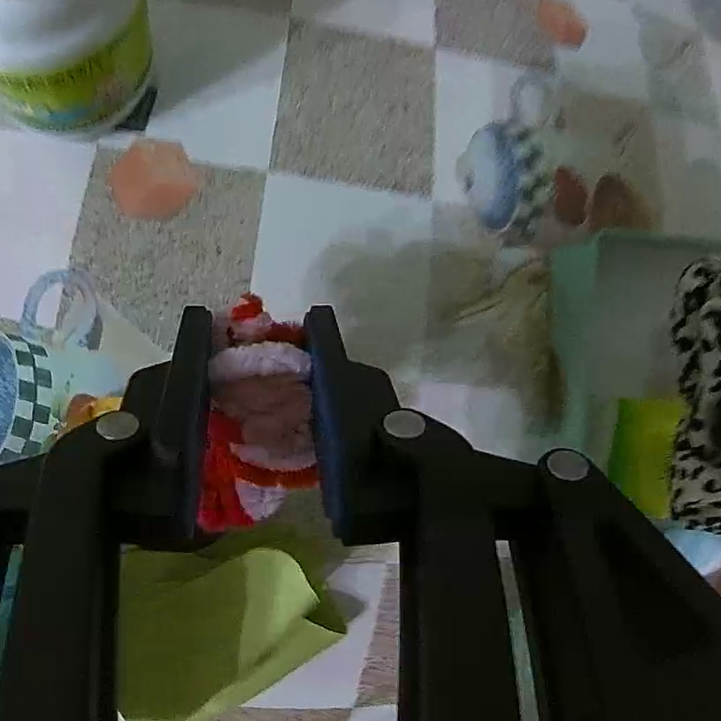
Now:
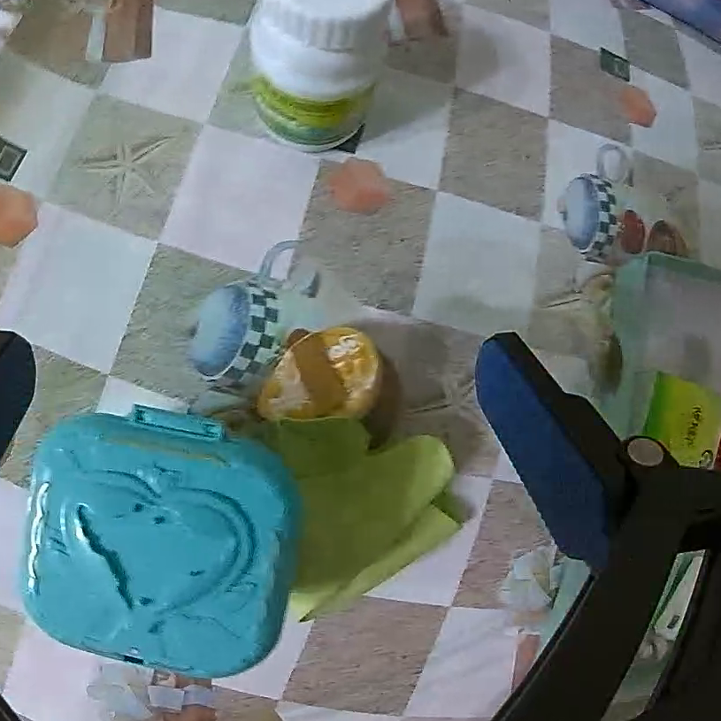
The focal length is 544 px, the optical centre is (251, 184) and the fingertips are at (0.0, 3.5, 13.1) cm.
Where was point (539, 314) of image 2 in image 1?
[439, 333]
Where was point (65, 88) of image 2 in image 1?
out of view
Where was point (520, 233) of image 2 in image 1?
[401, 217]
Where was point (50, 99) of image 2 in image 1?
out of view
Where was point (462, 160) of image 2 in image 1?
[305, 122]
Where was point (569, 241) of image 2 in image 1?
[477, 220]
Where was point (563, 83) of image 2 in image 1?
out of view
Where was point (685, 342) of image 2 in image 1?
[652, 341]
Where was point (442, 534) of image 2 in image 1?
[322, 643]
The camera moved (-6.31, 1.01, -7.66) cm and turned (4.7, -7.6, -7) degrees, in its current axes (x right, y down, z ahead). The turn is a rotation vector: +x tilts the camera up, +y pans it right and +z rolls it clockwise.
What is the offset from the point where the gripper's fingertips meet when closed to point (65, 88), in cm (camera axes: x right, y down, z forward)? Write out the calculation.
Same point in image 1: out of view, so can't triangulate
Depth by eye ≈ 27.7 cm
Right of the camera ≈ -10.0 cm
Down from the camera ≈ -5.1 cm
From the fingertips = (right, down, depth) - fingertips = (-10.0, -5.1, 27.7) - (0.0, 3.5, 13.1) = (-10.0, -8.6, 14.6) cm
Between the fingers? no
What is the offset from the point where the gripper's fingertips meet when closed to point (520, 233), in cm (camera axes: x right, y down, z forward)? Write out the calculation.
Same point in image 1: (401, 217)
Lens distortion: significant, but it mostly cancels in the depth
Corrected for the turn = (401, 217) rotated by (-4.7, 7.6, 7) degrees = (476, 288)
Shift in y = 288 - 233 = 55 px
Pixels from centre = 288 - 184 = 104 px
Depth = (focal length · move down - pixels from centre · move ahead) / shift = (544 · 1.01 - 104 · (-7.66)) / 55 = (549.44 - (-796.64)) / 55 = 1346.08 / 55 = 24.5 cm
Right of the camera ≈ 13.3 cm
Down from the camera ≈ 2.4 cm
From the fingertips = (right, down, depth) - fingertips = (13.3, 2.4, 24.5) - (0.0, 3.5, 13.1) = (13.3, -1.1, 11.4) cm
Between the fingers? no
